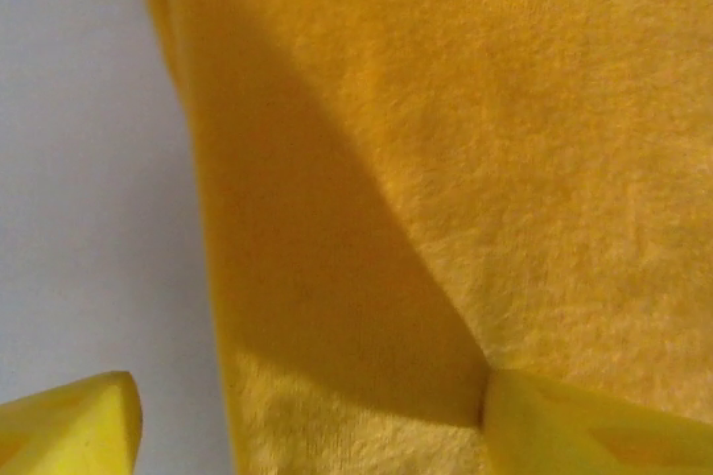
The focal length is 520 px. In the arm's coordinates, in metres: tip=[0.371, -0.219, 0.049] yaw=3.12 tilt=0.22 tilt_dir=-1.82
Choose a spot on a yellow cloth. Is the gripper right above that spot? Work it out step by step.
Yellow cloth: at (473, 127)
Spot straight below the gripper: (309, 383)
Error right in the image ≈ 0.031 m
Error up in the image ≈ 0.048 m
Image right, in the arm's axes = (cos(yaw), sin(yaw)) = (cos(3.12), sin(3.12)) = (-1.000, 0.022)
Image up, in the arm's axes = (-sin(yaw), cos(yaw)) = (-0.022, -1.000)
Move = error right * image right + error up * image up = 0.031 * (-1.000, 0.022) + 0.048 * (-0.022, -1.000) = (-0.032, -0.047) m
Goal = tip + move = (0.371, -0.219) + (-0.032, -0.047) = (0.339, -0.266) m
Distance to move = sqrt((-0.032)^2 + (-0.047)^2) = 0.057 m
Lined up (within 0.02 m)? 0.057 >= 0.02, so no
